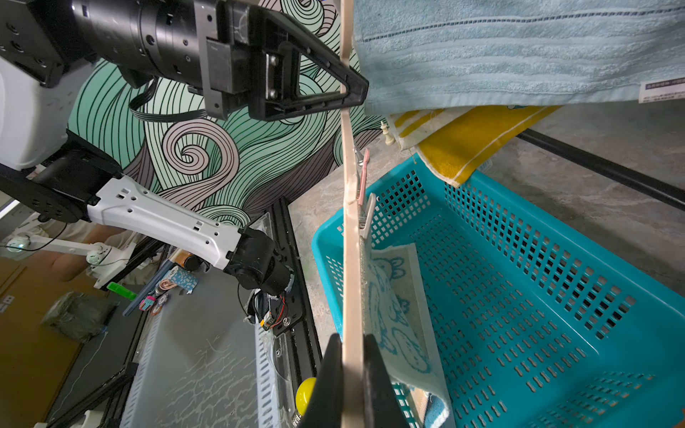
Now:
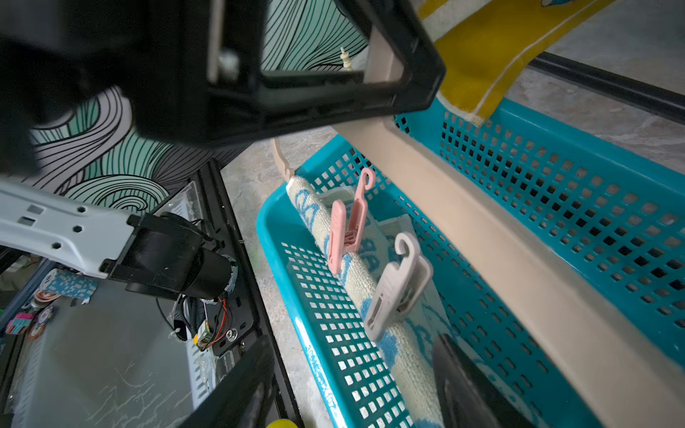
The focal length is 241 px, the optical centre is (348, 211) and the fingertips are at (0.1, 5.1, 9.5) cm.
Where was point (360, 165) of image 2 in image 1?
[388, 205]
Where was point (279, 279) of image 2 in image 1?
[324, 282]
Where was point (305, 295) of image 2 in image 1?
[340, 295]
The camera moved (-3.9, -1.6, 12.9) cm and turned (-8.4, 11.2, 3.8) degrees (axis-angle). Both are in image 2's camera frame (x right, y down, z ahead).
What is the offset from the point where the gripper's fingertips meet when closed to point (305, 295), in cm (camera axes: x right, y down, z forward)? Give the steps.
Same point in image 1: (340, 295)
Lens distortion: small, but non-square pixels can throw off triangulation
Depth by eye ~ 22.1 cm
Right of the camera ~ -3.9 cm
Down from the camera ~ 7.2 cm
Offset = (right, down, depth) - fingertips = (-3.9, 7.2, 22.1) - (0.1, 5.1, 9.5) = (-4.0, 2.1, 12.6) cm
Would the fingertips close on that exact spot? no
